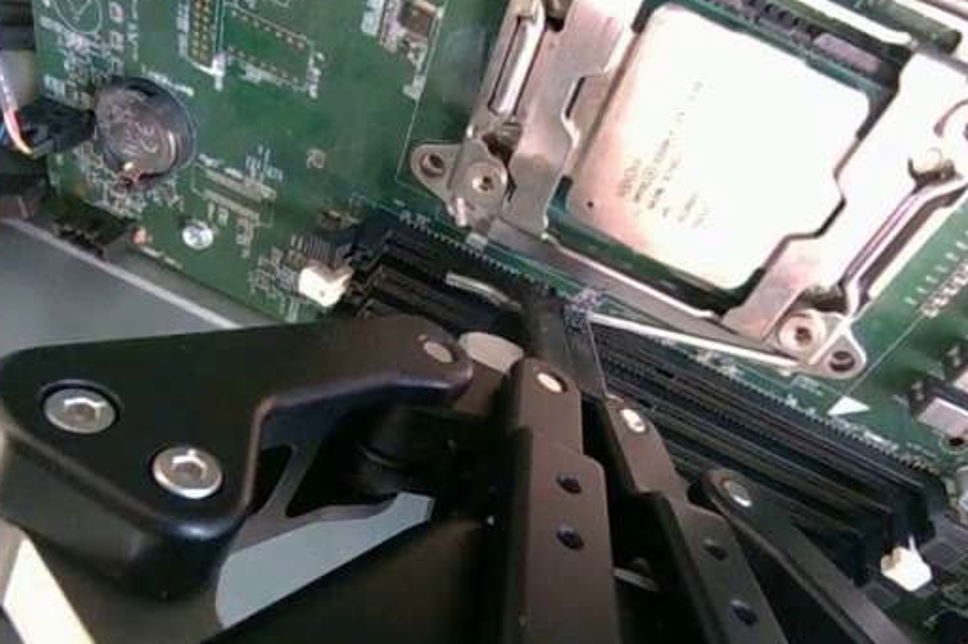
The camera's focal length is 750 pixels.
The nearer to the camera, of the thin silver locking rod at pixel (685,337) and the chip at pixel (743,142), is the chip.
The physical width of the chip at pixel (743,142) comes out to 4 cm.
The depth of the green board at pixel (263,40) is 15 cm.
